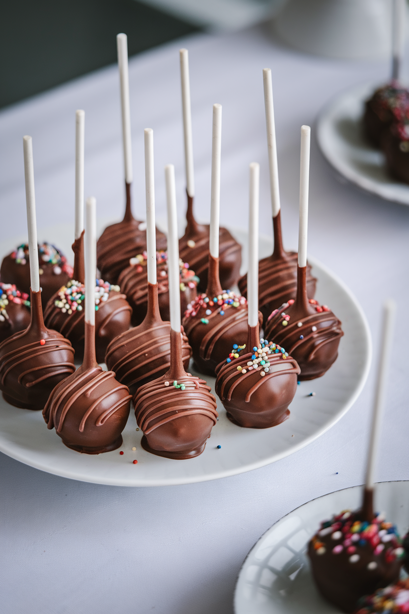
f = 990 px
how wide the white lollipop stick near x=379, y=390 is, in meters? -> 0.004
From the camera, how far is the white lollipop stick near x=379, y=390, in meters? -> 0.405
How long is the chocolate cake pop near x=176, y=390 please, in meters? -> 0.144
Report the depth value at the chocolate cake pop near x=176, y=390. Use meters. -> 0.492
